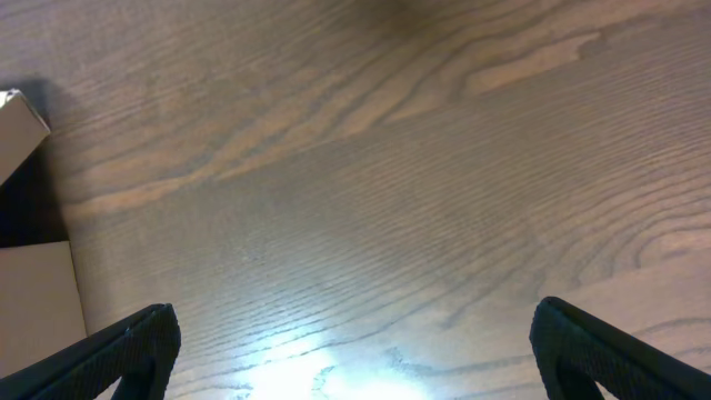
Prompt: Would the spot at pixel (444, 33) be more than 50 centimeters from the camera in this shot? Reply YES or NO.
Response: NO

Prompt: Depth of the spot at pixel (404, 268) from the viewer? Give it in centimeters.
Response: 30.3 centimeters

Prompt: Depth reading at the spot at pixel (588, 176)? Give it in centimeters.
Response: 29.6 centimeters

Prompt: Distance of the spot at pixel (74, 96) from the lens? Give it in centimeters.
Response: 31.4 centimeters

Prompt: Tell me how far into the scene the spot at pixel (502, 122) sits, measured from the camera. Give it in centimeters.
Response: 29.9 centimeters

